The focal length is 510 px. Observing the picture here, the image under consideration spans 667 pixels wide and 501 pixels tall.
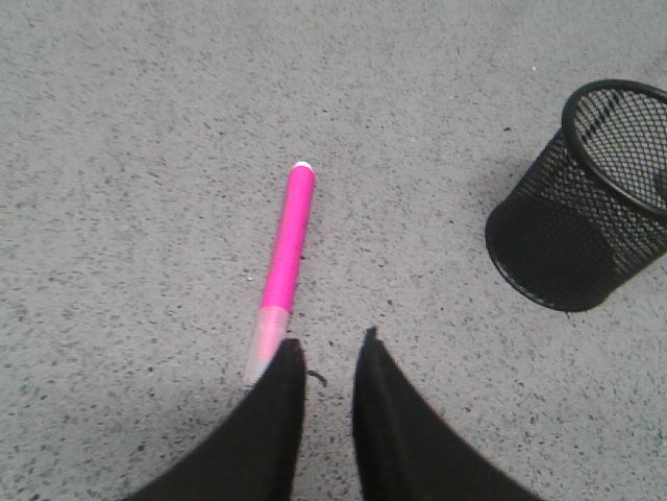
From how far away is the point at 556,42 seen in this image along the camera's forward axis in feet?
1.467

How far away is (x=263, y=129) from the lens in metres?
0.330

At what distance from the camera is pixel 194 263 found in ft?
0.885

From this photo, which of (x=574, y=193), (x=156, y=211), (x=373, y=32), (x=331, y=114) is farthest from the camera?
(x=373, y=32)

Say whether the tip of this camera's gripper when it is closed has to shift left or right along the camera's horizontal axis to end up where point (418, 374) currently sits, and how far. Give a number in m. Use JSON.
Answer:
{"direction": "right", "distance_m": 0.043}

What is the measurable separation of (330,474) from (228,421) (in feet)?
0.549

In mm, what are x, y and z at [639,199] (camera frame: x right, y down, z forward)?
(129, -13, 219)

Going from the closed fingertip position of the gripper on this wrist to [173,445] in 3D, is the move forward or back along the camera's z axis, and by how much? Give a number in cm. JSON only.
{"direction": "forward", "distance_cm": 10.5}

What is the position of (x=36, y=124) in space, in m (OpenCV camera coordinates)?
(-0.172, -0.061, 0.300)

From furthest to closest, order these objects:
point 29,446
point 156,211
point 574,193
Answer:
point 156,211, point 574,193, point 29,446

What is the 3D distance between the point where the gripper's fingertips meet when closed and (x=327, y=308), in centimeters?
15.4

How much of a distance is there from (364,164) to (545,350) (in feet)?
0.496

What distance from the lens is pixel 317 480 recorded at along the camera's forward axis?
224 mm

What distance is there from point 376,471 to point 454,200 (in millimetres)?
257

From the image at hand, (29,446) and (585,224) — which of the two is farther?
(585,224)

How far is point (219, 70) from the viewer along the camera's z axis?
1.156ft

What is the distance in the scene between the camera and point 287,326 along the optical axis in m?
0.261

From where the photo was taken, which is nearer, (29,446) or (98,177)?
(29,446)

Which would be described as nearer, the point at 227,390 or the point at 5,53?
the point at 227,390

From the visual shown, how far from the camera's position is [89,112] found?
311 mm

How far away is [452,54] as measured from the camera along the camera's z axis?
1.345 ft

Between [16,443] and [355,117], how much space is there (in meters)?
0.260

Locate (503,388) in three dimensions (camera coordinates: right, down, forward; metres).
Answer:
(0.086, 0.081, 0.263)

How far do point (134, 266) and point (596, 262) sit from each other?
0.233m

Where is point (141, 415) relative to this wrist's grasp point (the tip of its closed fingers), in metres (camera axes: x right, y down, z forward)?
(-0.083, 0.048, 0.109)

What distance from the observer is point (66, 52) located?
1.097 ft

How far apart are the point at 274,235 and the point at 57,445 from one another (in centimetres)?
13.9
